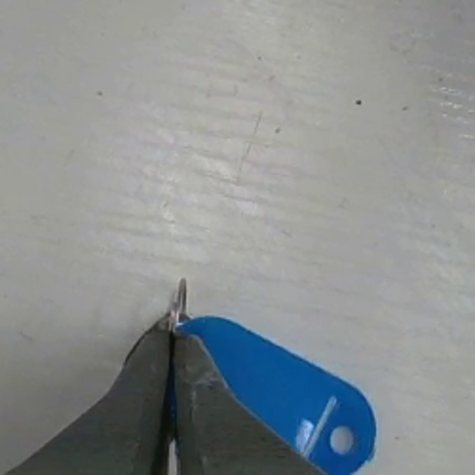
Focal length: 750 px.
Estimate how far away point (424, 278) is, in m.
0.163
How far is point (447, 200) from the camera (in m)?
0.164
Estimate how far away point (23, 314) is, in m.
0.157
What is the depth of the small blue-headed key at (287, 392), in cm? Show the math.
Real span ≈ 5.3 cm
Opposite edges: (171, 307), (373, 454)
Span in the image = √((373 − 171)² + (454 − 307)²) = 250 px
Distance from the camera = focal length × real span / span in the image = 750 × 5.3 / 250 = 15.9 cm
